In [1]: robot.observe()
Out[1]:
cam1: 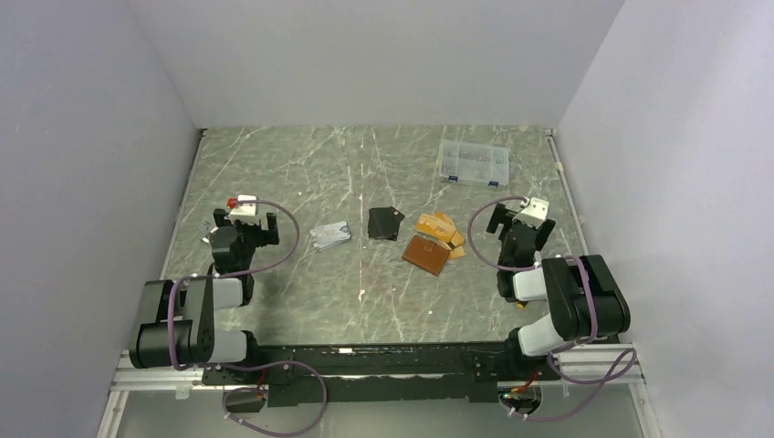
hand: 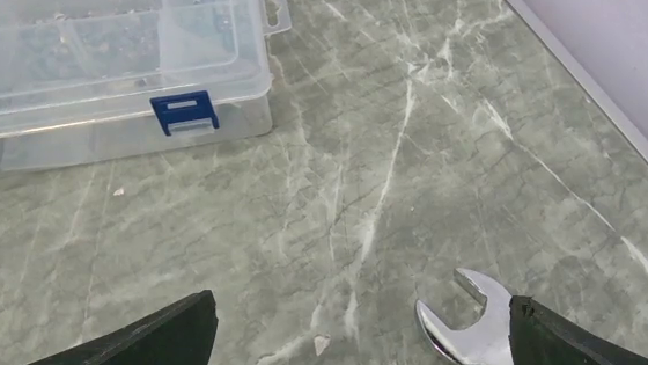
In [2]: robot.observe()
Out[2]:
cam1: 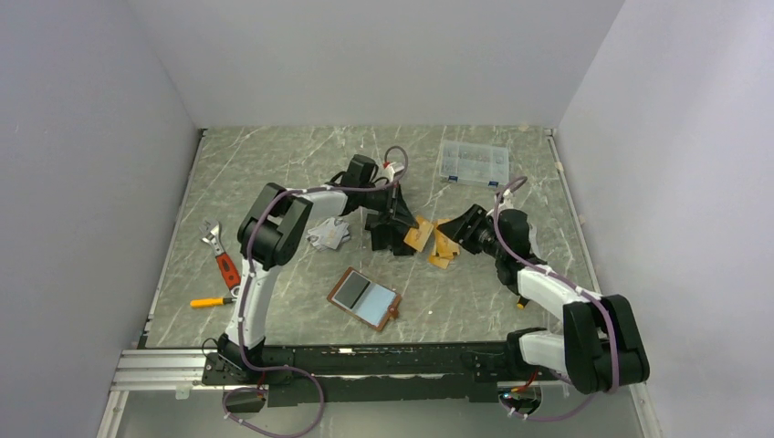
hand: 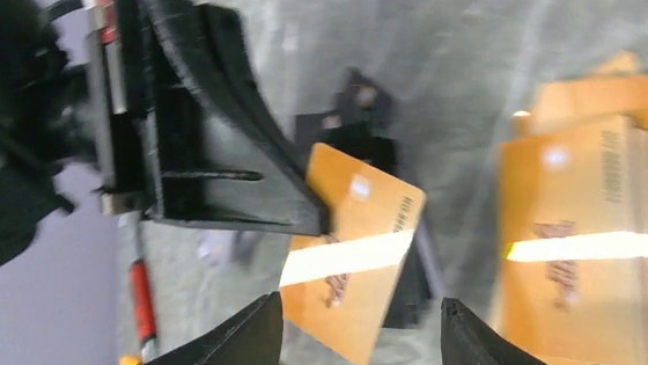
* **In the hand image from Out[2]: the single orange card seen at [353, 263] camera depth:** 21 cm.
